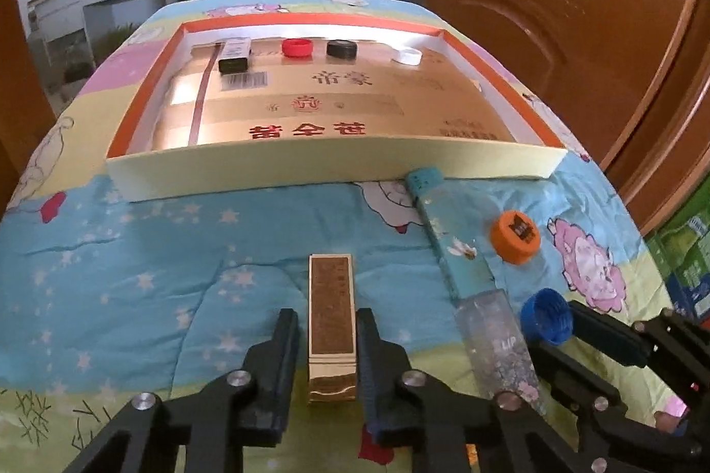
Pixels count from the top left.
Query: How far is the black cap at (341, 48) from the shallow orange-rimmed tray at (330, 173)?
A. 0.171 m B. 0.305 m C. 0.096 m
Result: A. 0.171 m
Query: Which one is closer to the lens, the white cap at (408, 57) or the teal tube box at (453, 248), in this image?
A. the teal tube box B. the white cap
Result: A. the teal tube box
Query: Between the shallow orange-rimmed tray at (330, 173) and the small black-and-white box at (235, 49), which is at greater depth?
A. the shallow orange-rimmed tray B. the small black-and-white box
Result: B. the small black-and-white box
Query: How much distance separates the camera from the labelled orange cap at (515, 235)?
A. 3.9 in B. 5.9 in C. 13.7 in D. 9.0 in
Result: B. 5.9 in
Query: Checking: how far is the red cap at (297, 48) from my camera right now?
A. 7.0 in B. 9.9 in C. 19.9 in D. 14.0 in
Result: B. 9.9 in
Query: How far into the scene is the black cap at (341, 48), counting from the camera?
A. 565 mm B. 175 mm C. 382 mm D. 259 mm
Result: D. 259 mm
